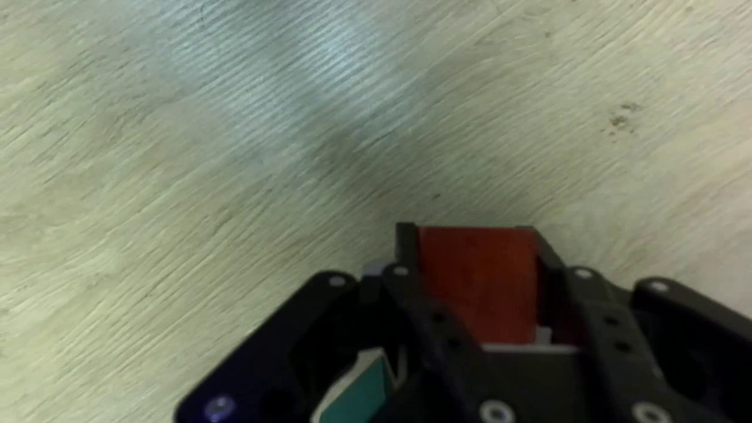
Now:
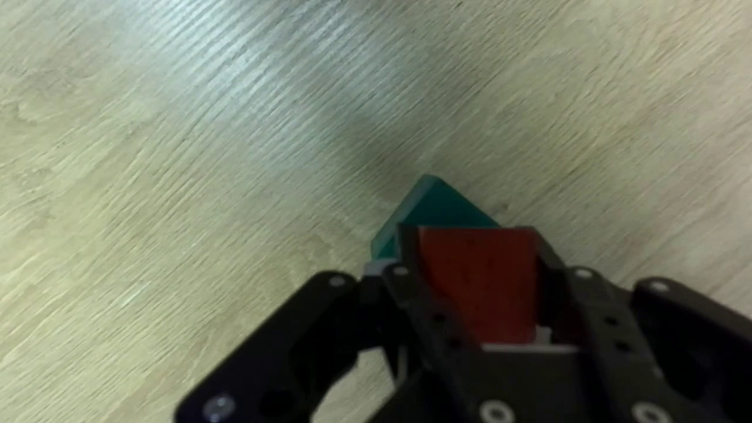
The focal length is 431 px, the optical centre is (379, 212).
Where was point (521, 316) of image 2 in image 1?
moved
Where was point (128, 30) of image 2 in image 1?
[108, 185]
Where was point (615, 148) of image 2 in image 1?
hidden
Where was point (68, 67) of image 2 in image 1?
[43, 214]
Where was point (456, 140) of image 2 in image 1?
hidden
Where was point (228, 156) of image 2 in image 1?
[192, 315]
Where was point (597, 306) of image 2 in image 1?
on the gripper
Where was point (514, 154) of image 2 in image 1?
hidden
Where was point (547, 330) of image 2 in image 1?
on the gripper
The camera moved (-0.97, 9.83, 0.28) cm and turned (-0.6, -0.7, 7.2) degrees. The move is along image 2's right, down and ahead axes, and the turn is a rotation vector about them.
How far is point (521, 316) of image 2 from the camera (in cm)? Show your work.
Match in image 1: it moved, so can't triangulate
Depth: about 13.7 cm
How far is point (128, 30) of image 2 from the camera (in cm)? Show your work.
Match in image 1: (108, 185)
Lens distortion: small
Corrected for the turn = (108, 185) rotated by (0.6, 0.7, -7.2) degrees = (114, 214)
Shift in y = 214 - 30 = 184 px
Pixels from centre = 214 - 212 = 2 px
Depth = (focal length * move down - pixels from centre * move ahead) / shift = (431 * 9.83 - 2 * 0.28) / 184 = (4236.73 - 0.56) / 184 = 4236.17 / 184 = 23.0 cm
